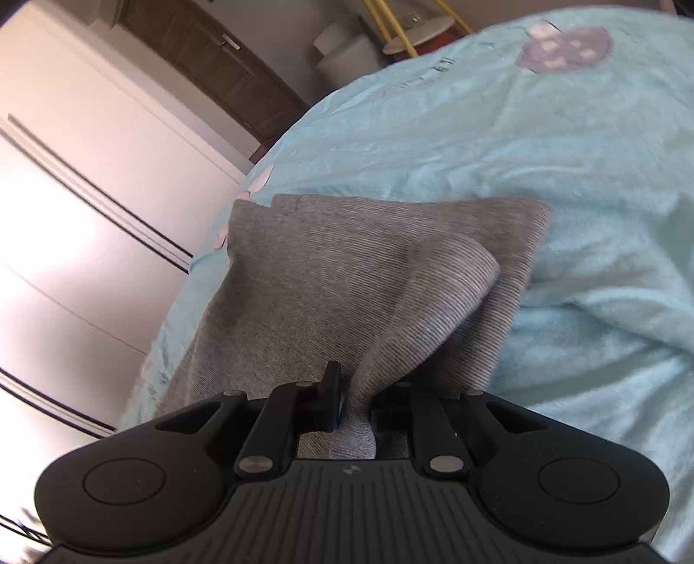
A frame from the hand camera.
Looking at this photo, what's the depth of the surface at <112, 269>, in millimetres? Number only.
Answer: 1008
Tell me how far into the scene the surface at <501, 250> sits, measured from the camera. I need it in millimetres. Number only.
Answer: 129
What's the camera-distance offset of the surface at <168, 212> beyond the surface at <584, 213>, in millimetres? Number only.
Answer: 1020
Please report the distance between the lens and the surface at <312, 88>. I need it in millimetres. Number only.
Answer: 2203
Camera distance of the surface at <150, 58>, in millimetres? Number only.
Answer: 2068
Let me know the depth of the surface at <89, 411>. I need it in millimetres. Number only.
Answer: 965
